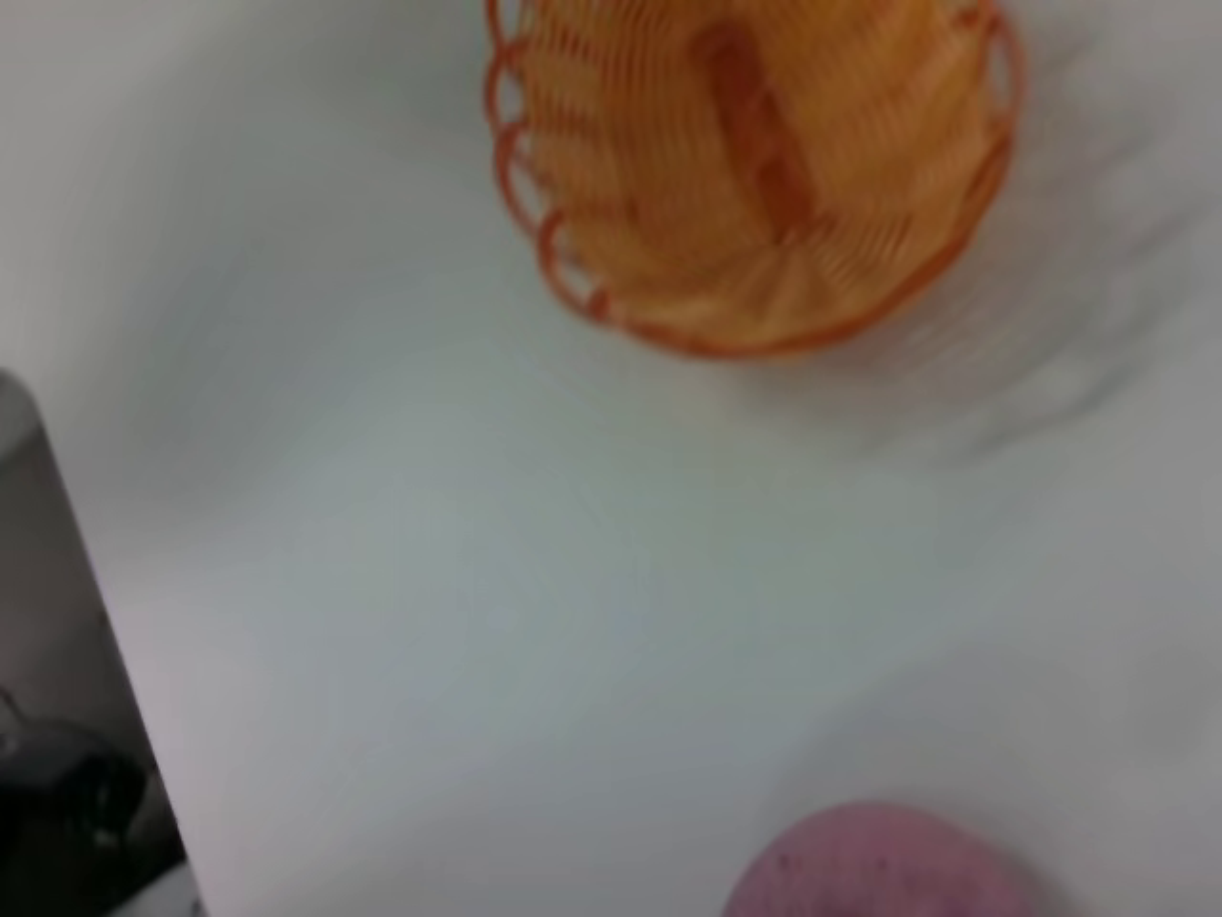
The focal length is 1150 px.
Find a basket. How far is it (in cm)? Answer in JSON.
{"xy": [749, 172], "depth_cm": 34.5}
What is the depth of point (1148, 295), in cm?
29.6
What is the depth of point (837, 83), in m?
0.343
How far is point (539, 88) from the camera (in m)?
0.362
